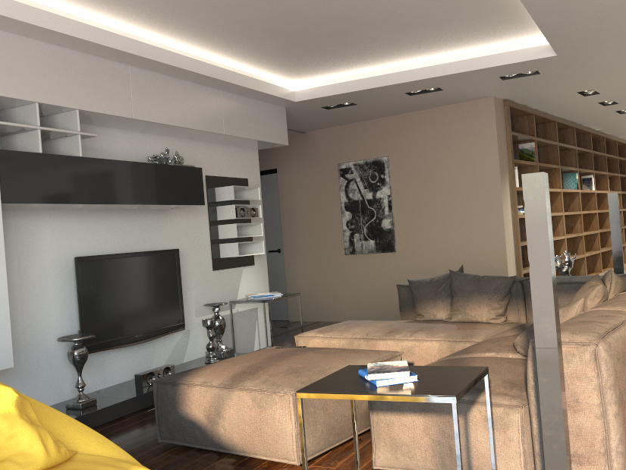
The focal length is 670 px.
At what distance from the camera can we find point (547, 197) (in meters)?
2.18

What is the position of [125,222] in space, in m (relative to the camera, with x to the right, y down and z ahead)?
(-1.49, -0.10, 5.44)

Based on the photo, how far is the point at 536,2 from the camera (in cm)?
418

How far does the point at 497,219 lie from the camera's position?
7252 mm

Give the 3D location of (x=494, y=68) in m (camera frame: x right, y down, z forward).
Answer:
(1.64, -1.50, 5.92)

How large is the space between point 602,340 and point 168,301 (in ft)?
12.8

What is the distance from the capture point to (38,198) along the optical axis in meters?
4.27

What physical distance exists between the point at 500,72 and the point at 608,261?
6.38 m

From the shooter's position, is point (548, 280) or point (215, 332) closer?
point (548, 280)

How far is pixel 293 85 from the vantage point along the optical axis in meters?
6.89

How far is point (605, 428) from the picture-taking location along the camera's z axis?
7.89 feet

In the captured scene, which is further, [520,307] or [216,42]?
[216,42]

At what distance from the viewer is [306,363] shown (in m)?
3.68

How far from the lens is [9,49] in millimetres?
4168

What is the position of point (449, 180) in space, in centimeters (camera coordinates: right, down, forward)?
(157, -63, 759)

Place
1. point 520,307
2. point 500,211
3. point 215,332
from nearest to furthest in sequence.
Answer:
point 520,307 < point 215,332 < point 500,211

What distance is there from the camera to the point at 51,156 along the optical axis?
438cm

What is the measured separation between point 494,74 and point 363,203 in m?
2.63

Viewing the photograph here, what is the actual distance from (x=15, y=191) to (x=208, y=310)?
2.49 meters

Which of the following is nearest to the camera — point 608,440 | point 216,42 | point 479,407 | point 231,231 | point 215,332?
point 608,440

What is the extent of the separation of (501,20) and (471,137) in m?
2.38

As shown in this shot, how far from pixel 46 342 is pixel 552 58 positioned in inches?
182

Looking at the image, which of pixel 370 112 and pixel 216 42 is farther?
pixel 370 112
